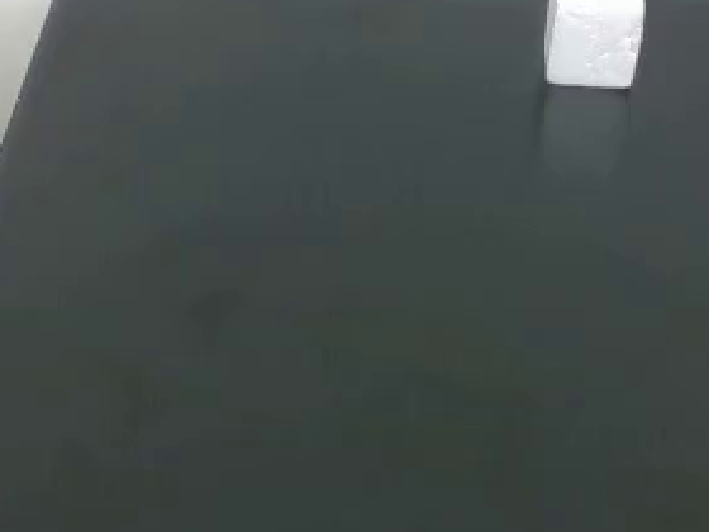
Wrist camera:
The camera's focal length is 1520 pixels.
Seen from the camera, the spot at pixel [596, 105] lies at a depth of five hundred seventy-seven millimetres.
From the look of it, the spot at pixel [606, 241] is five hundred three millimetres from the camera.
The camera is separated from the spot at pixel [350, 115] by five hundred sixty-three millimetres.
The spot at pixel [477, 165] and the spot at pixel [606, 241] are sixty millimetres apart.
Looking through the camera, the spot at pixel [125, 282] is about four hundred seventy-three millimetres away.
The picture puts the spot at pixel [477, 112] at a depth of five hundred seventy millimetres.
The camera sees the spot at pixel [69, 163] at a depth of five hundred twenty-seven millimetres.
